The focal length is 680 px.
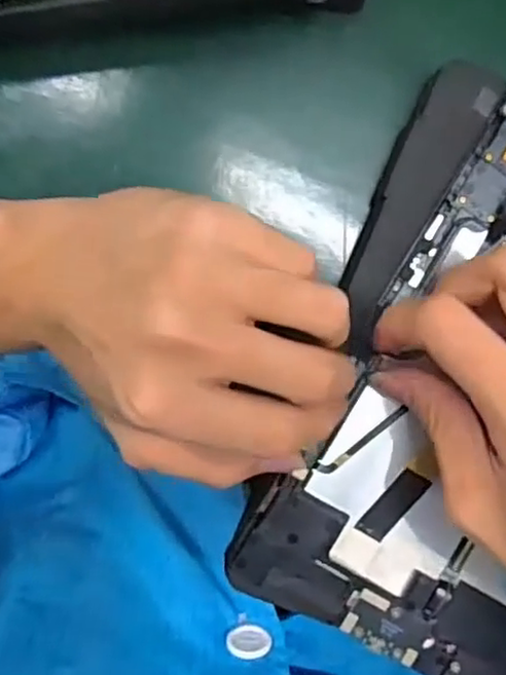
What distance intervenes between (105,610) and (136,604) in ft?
0.051

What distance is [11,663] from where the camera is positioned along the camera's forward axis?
0.820ft

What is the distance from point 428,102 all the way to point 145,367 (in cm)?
16.9

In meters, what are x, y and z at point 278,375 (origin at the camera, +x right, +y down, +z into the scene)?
(0.009, 0.012, 0.222)

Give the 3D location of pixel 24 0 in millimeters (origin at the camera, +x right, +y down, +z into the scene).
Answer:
(-82, -123, 256)

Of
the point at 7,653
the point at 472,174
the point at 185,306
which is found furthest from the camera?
the point at 472,174

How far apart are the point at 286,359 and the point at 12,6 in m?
0.165

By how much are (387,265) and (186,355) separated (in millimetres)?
110

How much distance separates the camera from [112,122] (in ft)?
0.995

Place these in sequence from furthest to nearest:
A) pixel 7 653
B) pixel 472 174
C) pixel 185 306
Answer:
pixel 472 174, pixel 7 653, pixel 185 306

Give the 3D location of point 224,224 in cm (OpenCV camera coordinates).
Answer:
(-0.9, -3.8, 23.2)

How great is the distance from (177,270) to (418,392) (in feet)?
0.366

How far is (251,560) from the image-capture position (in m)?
0.287

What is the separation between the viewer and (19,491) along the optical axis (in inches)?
16.00

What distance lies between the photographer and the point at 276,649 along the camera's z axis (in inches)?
12.28

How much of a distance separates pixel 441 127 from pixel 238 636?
0.243 m

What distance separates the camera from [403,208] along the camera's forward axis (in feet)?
0.935

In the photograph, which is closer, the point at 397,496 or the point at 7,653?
the point at 7,653

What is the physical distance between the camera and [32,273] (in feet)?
0.834

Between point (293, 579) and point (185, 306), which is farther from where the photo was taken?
point (293, 579)

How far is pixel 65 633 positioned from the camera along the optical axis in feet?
0.916

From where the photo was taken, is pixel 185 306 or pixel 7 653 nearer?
pixel 185 306

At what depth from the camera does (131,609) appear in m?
0.307
